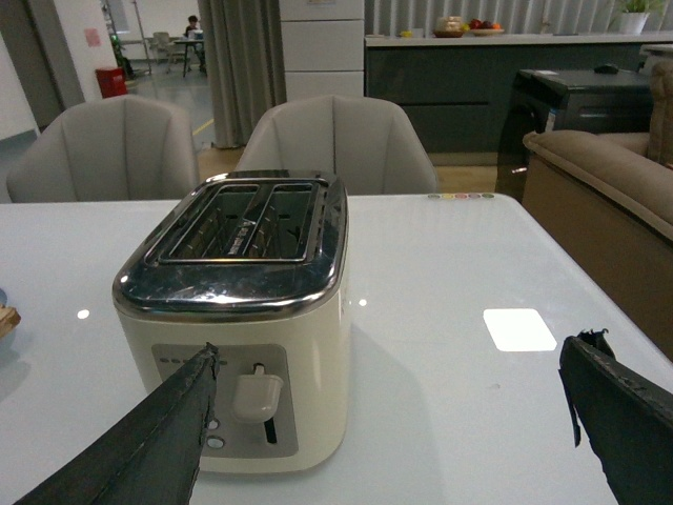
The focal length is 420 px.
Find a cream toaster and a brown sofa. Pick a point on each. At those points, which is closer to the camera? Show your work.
Cream toaster: pixel (237, 316), depth ~ 24.2 cm
Brown sofa: pixel (615, 184), depth ~ 117.3 cm
Compare the depths: 24.2 < 117.3
Closer to the camera: cream toaster
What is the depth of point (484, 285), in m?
0.585
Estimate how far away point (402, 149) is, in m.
0.978
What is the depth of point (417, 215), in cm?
78.1
